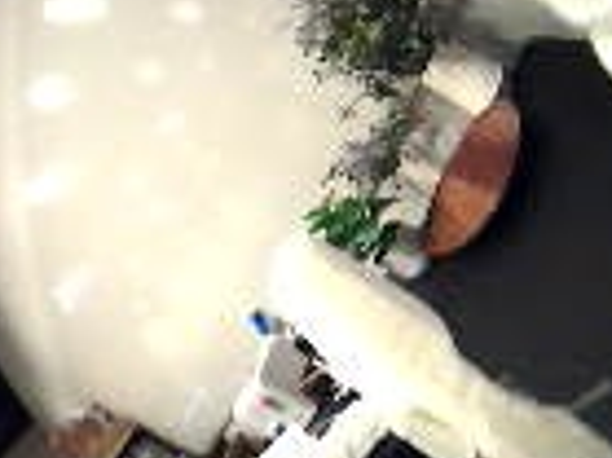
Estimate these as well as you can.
Estimate the distance between the camera and the spot at pixel (x=68, y=46). Answer: Approx. 790 millimeters.
When you look at this picture and think about how far things are from the camera, which would you say is nearer, the spot at pixel (x=169, y=72) or the spot at pixel (x=424, y=63)? Answer: The spot at pixel (x=424, y=63).
Determine whether the spot at pixel (x=90, y=77) is positioned at a distance of less than 1400 millimeters from the camera. Answer yes or no. Answer: Yes.
Distance of the spot at pixel (x=24, y=319) from the lens? Answer: Approx. 1896 millimeters.
